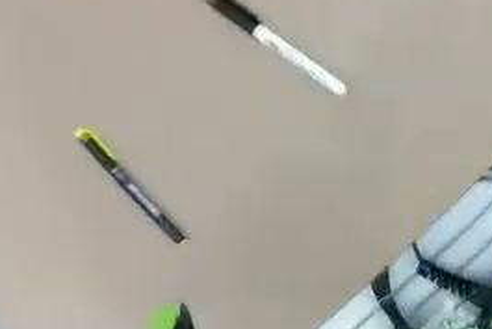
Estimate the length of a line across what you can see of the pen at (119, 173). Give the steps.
Real span ≈ 13.2 cm
Endpoints: (81, 129), (180, 243)
Span in the image = √((180 - 81)² + (243 - 129)²) = 151 px
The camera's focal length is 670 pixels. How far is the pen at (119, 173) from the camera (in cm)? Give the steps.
Distance = focal length × real span / span in the image = 670 × 13.2 / 151 = 58.6 cm
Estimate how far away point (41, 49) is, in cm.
54.7
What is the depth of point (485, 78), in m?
0.537
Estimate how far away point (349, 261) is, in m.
0.562
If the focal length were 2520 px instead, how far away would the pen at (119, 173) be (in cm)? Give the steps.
Distance = focal length × real span / span in the image = 2520 × 13.2 / 151 = 220.3 cm
